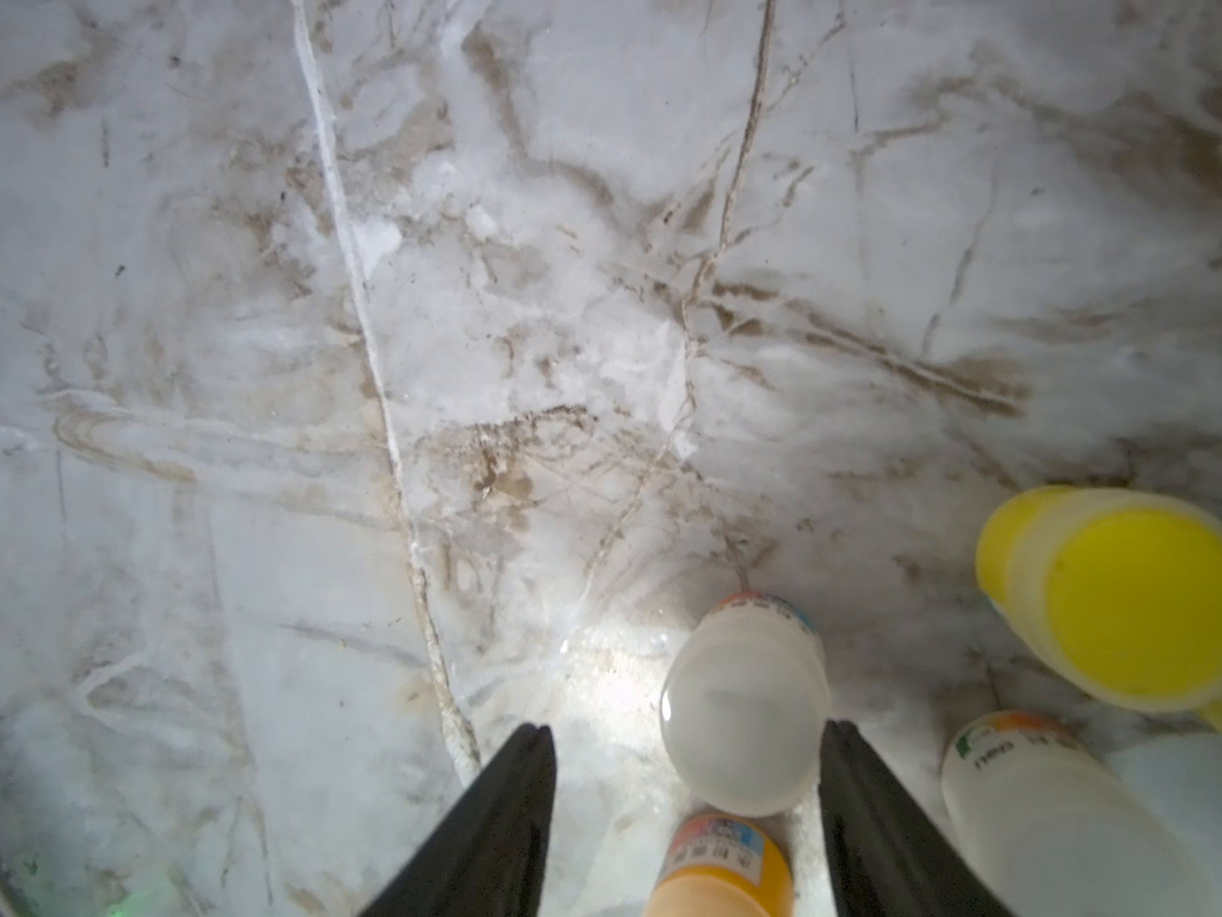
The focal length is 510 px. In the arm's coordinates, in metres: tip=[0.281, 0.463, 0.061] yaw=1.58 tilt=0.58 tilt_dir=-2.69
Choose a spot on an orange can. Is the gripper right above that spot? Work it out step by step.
Orange can: pixel (725, 866)
Spot straight below the gripper: (702, 725)
Offset right in the image ≈ 0.002 m
Offset up in the image ≈ -0.034 m
Image right, in the arm's axes = (cos(yaw), sin(yaw)) = (cos(1.58), sin(1.58)) = (-0.009, 1.000)
Image up, in the arm's axes = (-sin(yaw), cos(yaw)) = (-1.000, -0.009)
Move = offset right × image right + offset up × image up = 0.002 × (-0.009, 1.000) + (-0.034) × (-1.000, -0.009) = (0.034, 0.002) m
Target = tip + move = (0.281, 0.463) + (0.034, 0.002) = (0.315, 0.465) m
Length of the move = √(0.034² + 0.002²) = 0.034 m
Lined up (within 0.02 m)? 0.034 ≥ 0.02, so no
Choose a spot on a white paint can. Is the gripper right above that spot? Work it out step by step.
White paint can: pixel (747, 714)
Spot straight below the gripper: (702, 725)
Offset right in the image ≈ 0.009 m
Offset up in the image ≈ 0.003 m
Image right, in the arm's axes = (cos(yaw), sin(yaw)) = (cos(1.58), sin(1.58)) = (-0.009, 1.000)
Image up, in the arm's axes = (-sin(yaw), cos(yaw)) = (-1.000, -0.009)
Move = offset right × image right + offset up × image up = 0.009 × (-0.009, 1.000) + 0.003 × (-1.000, -0.009) = (-0.003, 0.009) m
Target = tip + move = (0.281, 0.463) + (-0.003, 0.009) = (0.278, 0.472) m
Length of the move = √((-0.003)² + 0.009²) = 0.009 m
Lined up (within 0.02 m)? 0.009 < 0.02, so yes
